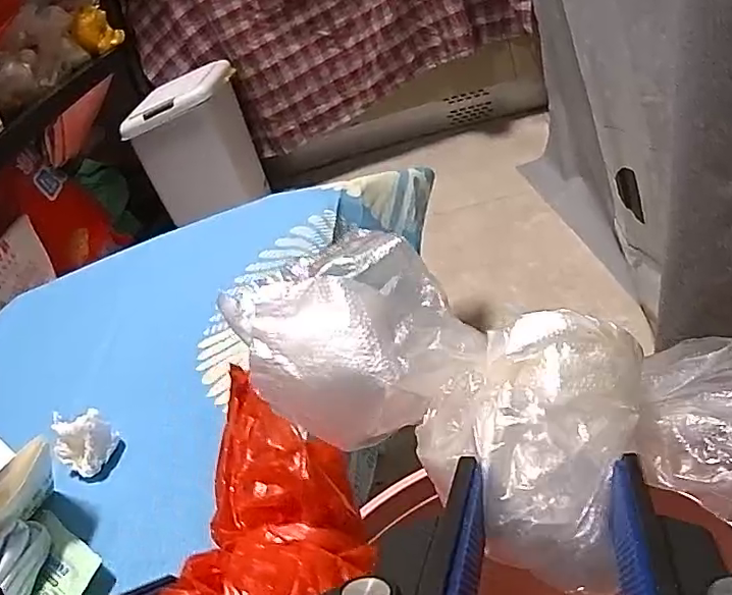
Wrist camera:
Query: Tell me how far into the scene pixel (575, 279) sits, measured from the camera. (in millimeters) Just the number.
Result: 832
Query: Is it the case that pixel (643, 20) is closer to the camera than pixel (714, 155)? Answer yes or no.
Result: No
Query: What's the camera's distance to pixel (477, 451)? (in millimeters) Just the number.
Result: 120
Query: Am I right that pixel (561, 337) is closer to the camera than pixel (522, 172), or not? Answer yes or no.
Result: Yes
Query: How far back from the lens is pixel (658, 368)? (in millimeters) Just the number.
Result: 129
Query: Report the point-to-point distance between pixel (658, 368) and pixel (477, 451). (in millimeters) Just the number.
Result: 47
